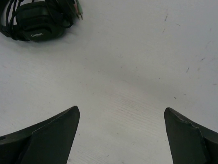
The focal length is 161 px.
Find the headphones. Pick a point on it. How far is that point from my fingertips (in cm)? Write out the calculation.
Where the fingertips would meet: at (121, 111), depth ≈ 14.9 cm
Headphones: at (38, 16), depth ≈ 29.1 cm
Forward = object depth − fingertip depth = 29.1 − 14.9 = 14.2 cm
Right of the fingertips ≈ -15.8 cm
Down from the fingertips ≈ -15.7 cm
Distance = √(forward² + right² + down²) = √(14.2² + (-15.8)² + (-15.7)²) = 26.4 cm
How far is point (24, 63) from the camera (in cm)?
33.6
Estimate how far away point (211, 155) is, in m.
0.070
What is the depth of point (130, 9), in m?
0.373
